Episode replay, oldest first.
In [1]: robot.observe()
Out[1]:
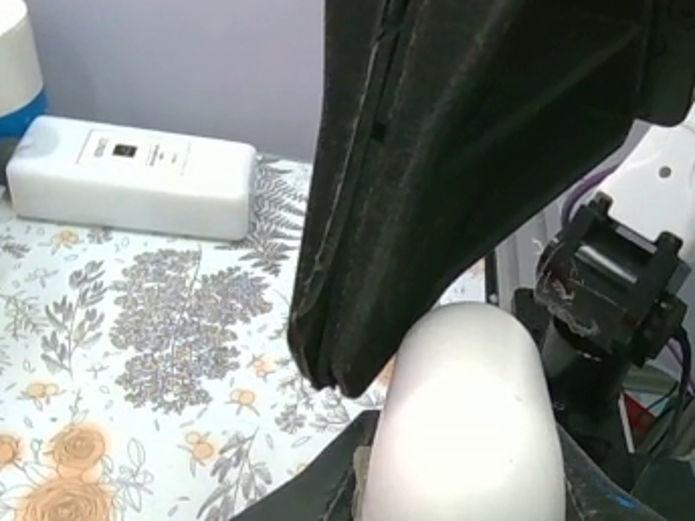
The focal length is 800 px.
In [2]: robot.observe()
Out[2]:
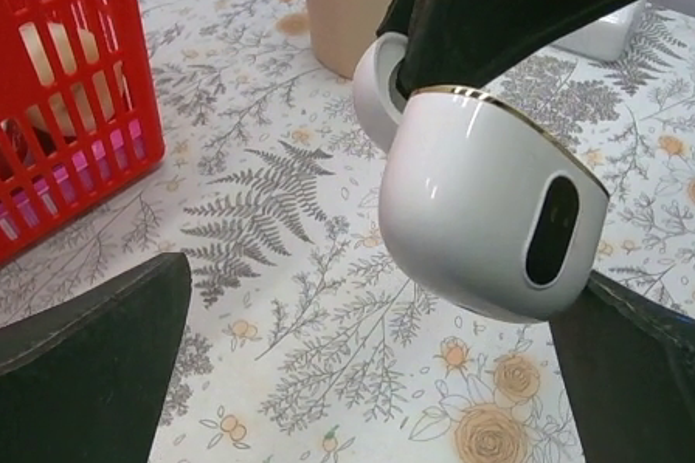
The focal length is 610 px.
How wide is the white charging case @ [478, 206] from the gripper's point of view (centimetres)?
4

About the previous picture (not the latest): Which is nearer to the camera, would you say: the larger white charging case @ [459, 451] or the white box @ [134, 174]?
larger white charging case

